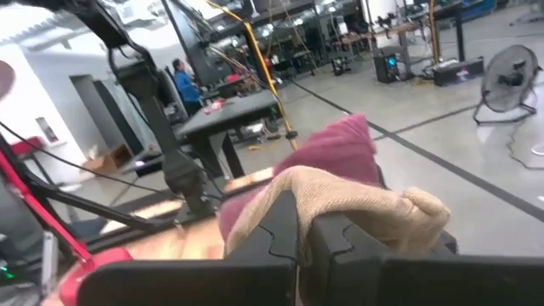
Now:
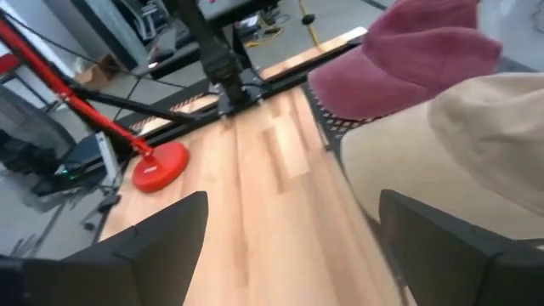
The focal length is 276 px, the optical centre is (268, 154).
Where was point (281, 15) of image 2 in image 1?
[283, 125]
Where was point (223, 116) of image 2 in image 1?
[179, 224]
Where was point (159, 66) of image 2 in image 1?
[144, 166]
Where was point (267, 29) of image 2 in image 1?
[269, 135]
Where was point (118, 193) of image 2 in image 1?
[44, 301]
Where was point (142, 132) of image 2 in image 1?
[102, 231]
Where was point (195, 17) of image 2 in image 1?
[162, 133]
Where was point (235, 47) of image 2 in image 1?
[227, 152]
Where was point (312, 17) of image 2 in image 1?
[294, 133]
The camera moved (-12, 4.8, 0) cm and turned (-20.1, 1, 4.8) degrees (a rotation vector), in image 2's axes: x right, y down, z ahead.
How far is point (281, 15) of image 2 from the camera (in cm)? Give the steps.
In image 1: (283, 125)
Lens distortion: small
Corrected for the turn = (283, 125) rotated by (20.1, -1, -4.8) degrees = (272, 18)
Shift in x = 272 − 281 = -9 px, too small to triangulate
Depth ≈ 423.9 cm
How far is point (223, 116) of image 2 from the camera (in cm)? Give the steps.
In image 1: (179, 224)
Lens distortion: small
Corrected for the turn = (179, 224) rotated by (20.1, -1, -4.8) degrees = (178, 133)
Shift in x = 178 − 223 = -45 px
Pixels from centre = 178 − 268 = -90 px
Depth = (focal length × move right − pixels from centre × move ahead) / shift = (276 × (-12) − (-90) × 0) / (-45) = (-3312 − 0) / (-45) = -3312 / (-45) = 73.6 cm
